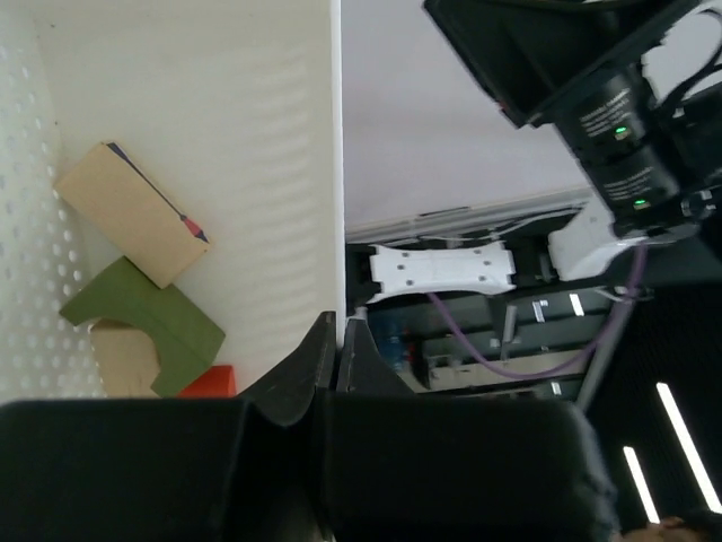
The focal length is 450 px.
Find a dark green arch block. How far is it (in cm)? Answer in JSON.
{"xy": [121, 294], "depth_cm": 19.9}
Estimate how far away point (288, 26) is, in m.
0.172
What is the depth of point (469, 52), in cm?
25.0
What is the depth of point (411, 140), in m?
0.737
